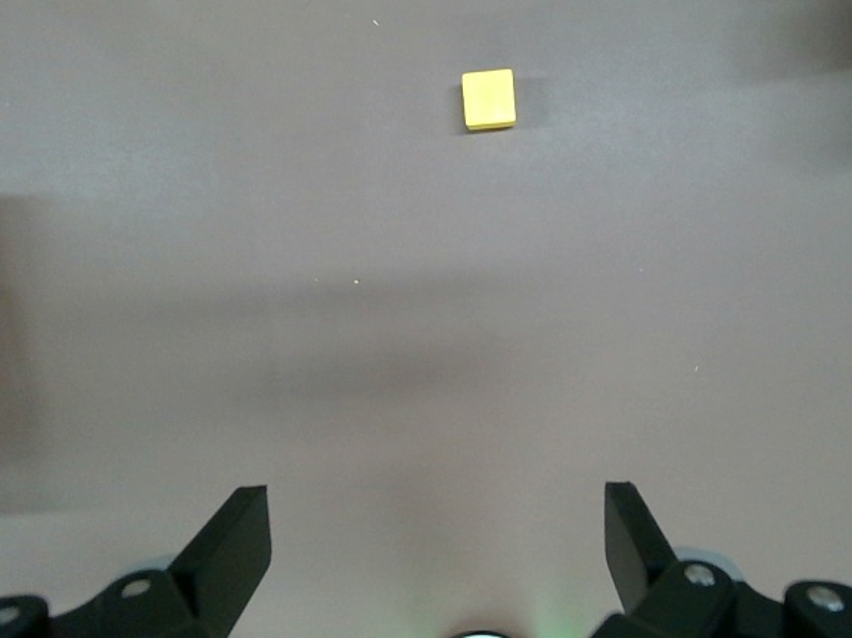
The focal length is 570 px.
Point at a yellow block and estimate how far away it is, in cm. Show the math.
Position in the image: (487, 99)
Edges: (486, 69), (491, 130)
Size in pixels = sqrt((491 - 486)^2 + (130 - 69)^2) = 61 px
Actual size ≈ 5.7 cm
Depth = focal length * actual size / size in pixels = 570 * 5.7 / 61 = 53.3 cm
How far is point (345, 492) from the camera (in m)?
0.680
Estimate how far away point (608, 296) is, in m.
0.624
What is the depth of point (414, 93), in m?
0.601
